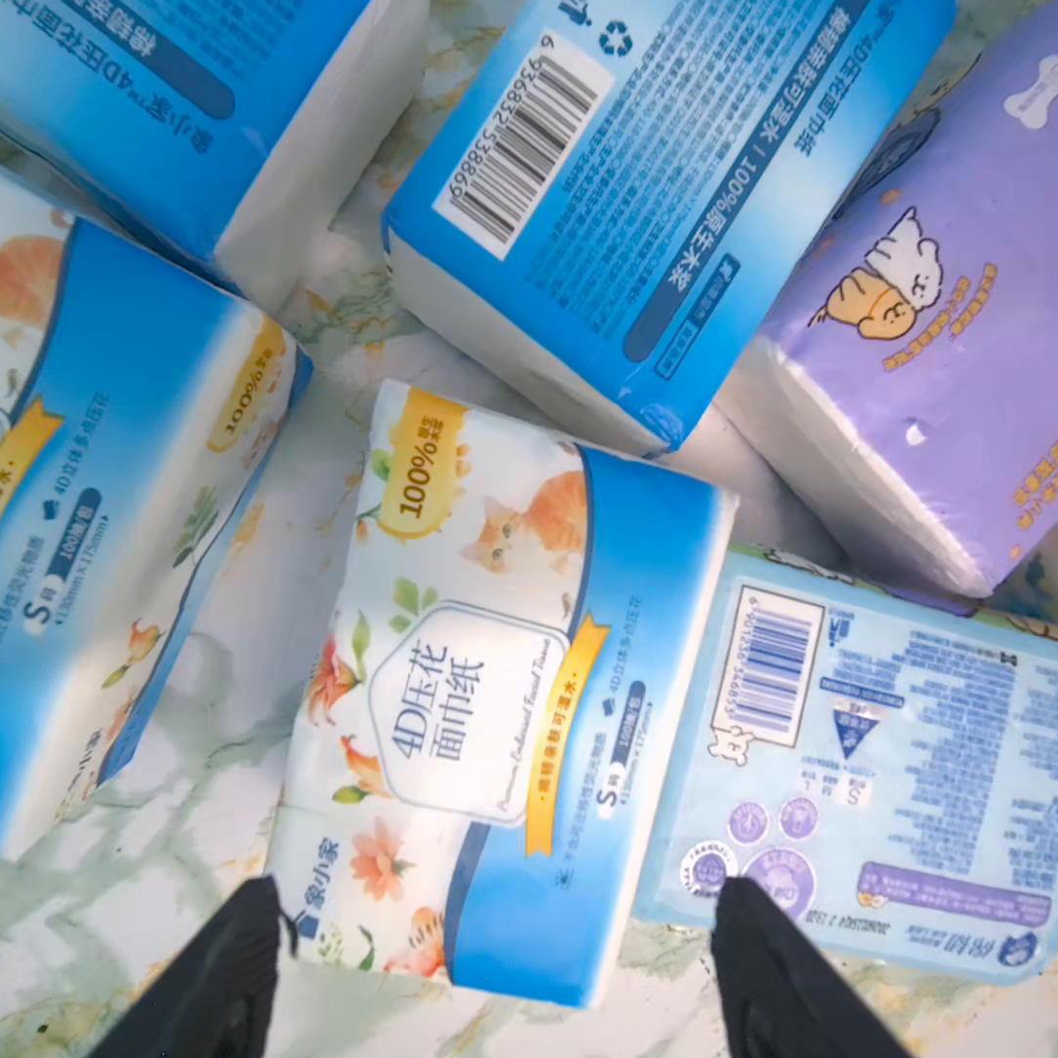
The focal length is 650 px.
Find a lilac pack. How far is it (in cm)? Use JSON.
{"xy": [1001, 304], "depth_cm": 16.8}
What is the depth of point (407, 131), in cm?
20.8
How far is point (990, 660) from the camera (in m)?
0.184
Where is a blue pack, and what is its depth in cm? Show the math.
Location: (624, 186)
Edge pixels: (499, 44), (808, 242)
Size in pixels = √((808 - 499)² + (242 - 44)²) = 367 px
Actual size ≈ 8.5 cm
Depth = focal length × actual size / size in pixels = 650 × 8.5 / 367 = 15.1 cm
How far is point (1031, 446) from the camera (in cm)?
17.5
